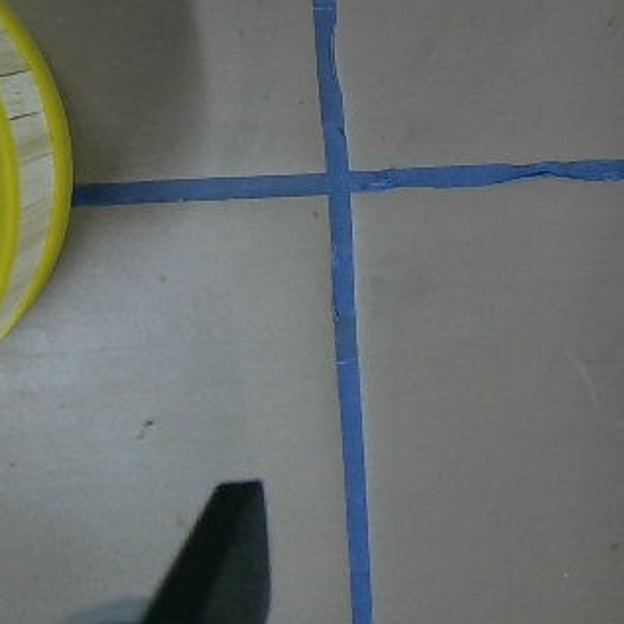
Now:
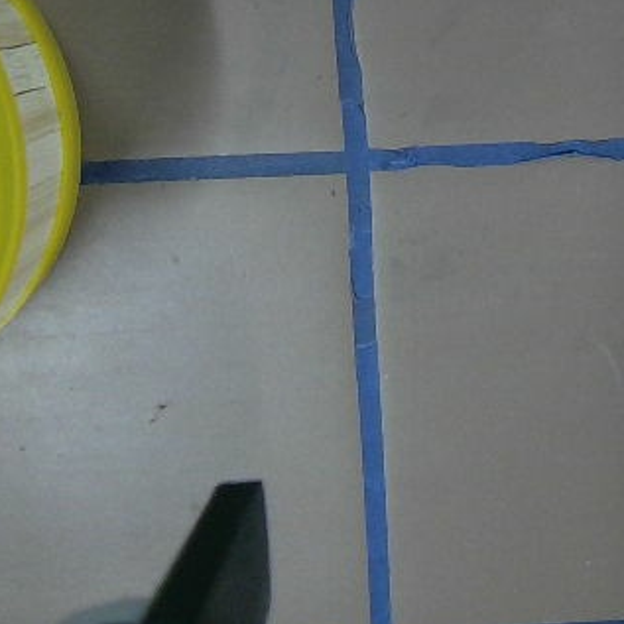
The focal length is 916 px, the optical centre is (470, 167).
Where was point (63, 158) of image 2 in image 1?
[55, 181]
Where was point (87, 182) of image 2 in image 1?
[77, 203]
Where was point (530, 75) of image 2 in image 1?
[504, 100]
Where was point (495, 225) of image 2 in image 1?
[471, 244]
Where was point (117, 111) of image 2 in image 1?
[106, 135]
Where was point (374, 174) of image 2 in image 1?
[355, 195]
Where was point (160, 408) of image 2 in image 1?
[147, 424]
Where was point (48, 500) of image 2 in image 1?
[37, 516]
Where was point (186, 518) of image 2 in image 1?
[171, 533]
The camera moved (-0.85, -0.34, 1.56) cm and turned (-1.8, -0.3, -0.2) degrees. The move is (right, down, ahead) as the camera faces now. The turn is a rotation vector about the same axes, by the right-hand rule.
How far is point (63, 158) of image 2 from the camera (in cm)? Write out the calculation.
Match in image 1: (55, 181)
Lens distortion: small
Without the rotation = (55, 181) rotated by (1.8, 0.3, 0.2) degrees = (61, 151)
Parallax in y = 151 − 158 = -7 px, too small to triangulate
Estimated depth ≈ 37.0 cm
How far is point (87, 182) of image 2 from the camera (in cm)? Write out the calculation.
Match in image 1: (77, 203)
Lens distortion: small
Without the rotation = (77, 203) rotated by (1.8, 0.3, 0.2) degrees = (83, 173)
Parallax in y = 173 − 182 = -9 px, too small to triangulate
Estimated depth ≈ 39.2 cm
